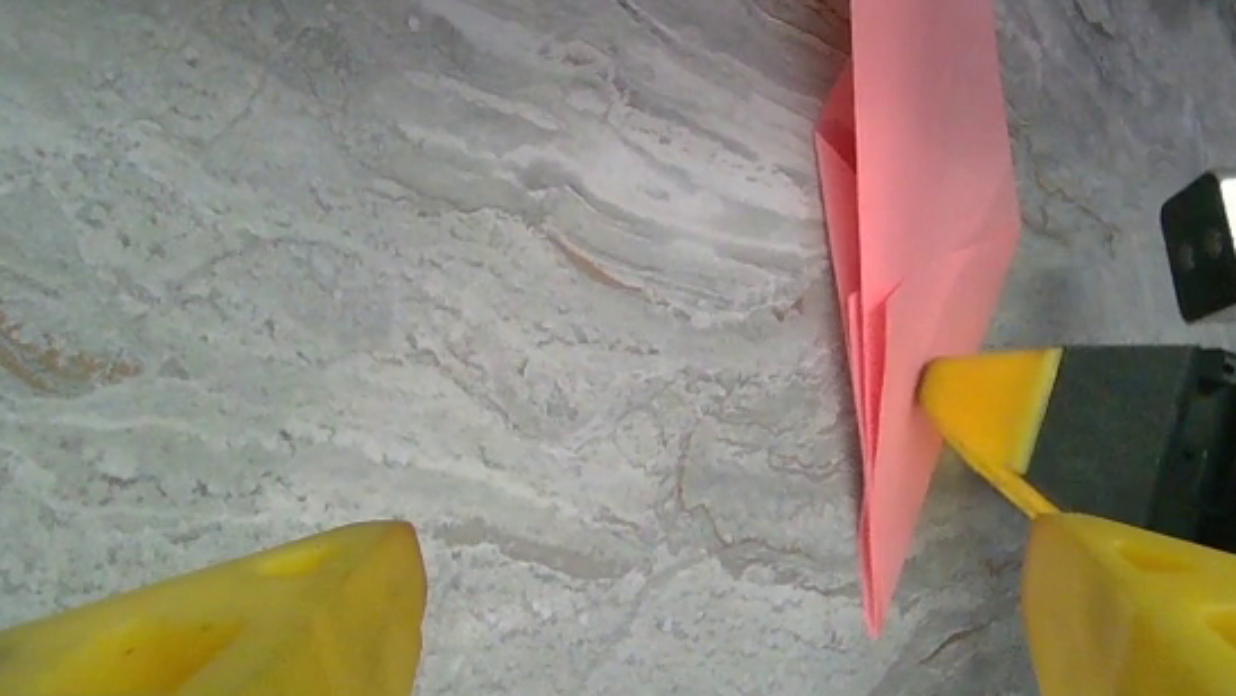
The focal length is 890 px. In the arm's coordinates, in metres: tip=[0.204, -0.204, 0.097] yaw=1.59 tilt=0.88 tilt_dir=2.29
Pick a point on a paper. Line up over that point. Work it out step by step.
Paper: pixel (914, 154)
Going straight down, the gripper lands at: (389, 459)
Error right in the image ≈ 0.140 m
Error up in the image ≈ 0.067 m
Image right, in the arm's axes = (cos(yaw), sin(yaw)) = (cos(1.59), sin(1.59)) = (-0.019, 1.000)
Image up, in the arm's axes = (-sin(yaw), cos(yaw)) = (-1.000, -0.019)
Move = error right × image right + error up × image up = 0.140 × (-0.019, 1.000) + 0.067 × (-1.000, -0.019) = (-0.070, 0.139) m
Goal = tip + move = (0.204, -0.204) + (-0.070, 0.139) = (0.134, -0.065) m
Length of the move = √((-0.070)² + 0.139²) = 0.156 m
Lined up already (within 0.02 m)? 0.156 ≥ 0.02, so no
